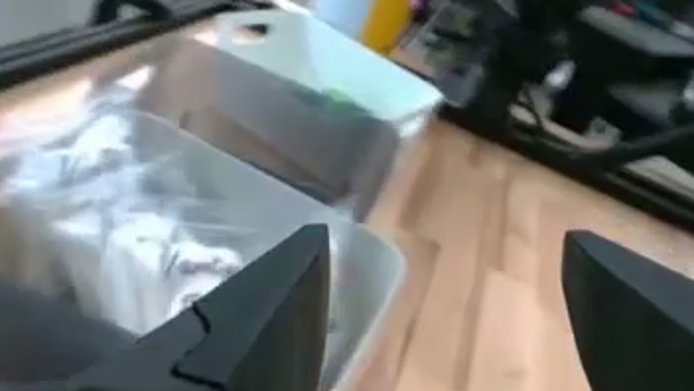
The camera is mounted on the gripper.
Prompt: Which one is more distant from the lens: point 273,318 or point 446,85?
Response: point 446,85

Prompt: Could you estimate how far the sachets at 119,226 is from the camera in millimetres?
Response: around 305 mm

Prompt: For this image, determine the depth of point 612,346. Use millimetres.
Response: around 88 mm

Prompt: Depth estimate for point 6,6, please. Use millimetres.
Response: around 2130 mm

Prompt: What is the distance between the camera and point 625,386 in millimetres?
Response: around 84 mm

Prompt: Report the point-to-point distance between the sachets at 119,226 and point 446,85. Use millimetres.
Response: around 440 mm

